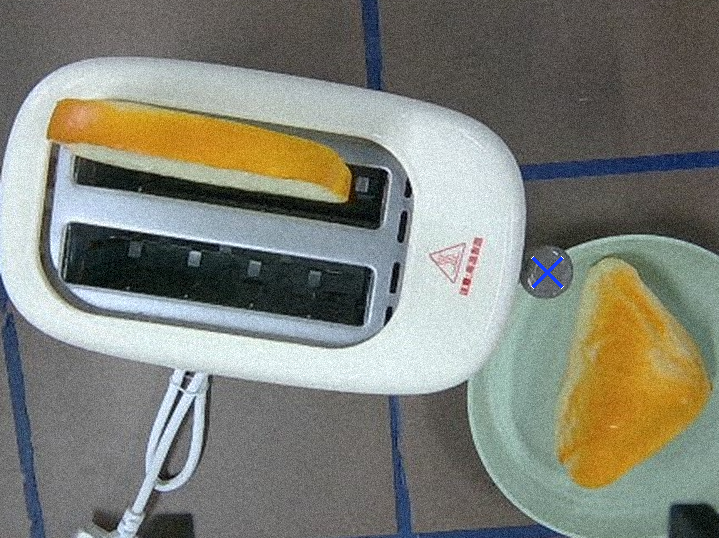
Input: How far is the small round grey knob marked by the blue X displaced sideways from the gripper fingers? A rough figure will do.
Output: 0.07 metres right
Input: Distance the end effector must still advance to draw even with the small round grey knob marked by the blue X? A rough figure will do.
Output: 0.19 metres
